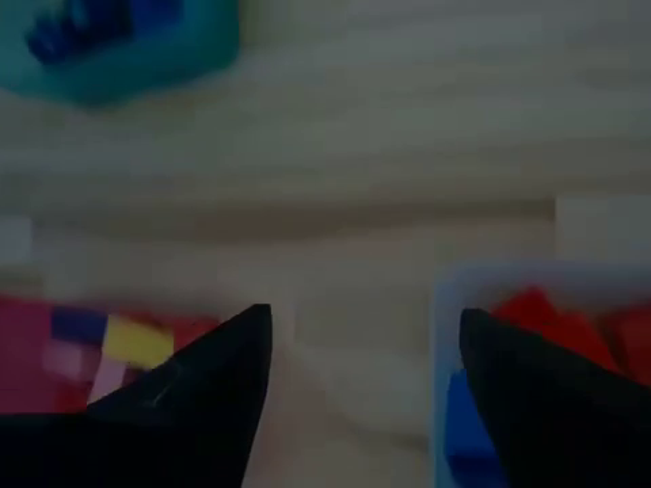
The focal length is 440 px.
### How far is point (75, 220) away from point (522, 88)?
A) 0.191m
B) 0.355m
B

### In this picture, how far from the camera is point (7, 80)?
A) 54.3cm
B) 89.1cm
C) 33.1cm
C

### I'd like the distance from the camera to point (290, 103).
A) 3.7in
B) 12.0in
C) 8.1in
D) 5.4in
B

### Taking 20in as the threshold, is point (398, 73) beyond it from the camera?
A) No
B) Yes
A

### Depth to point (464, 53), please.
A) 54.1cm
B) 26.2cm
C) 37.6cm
B

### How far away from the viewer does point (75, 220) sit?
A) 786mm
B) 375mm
B

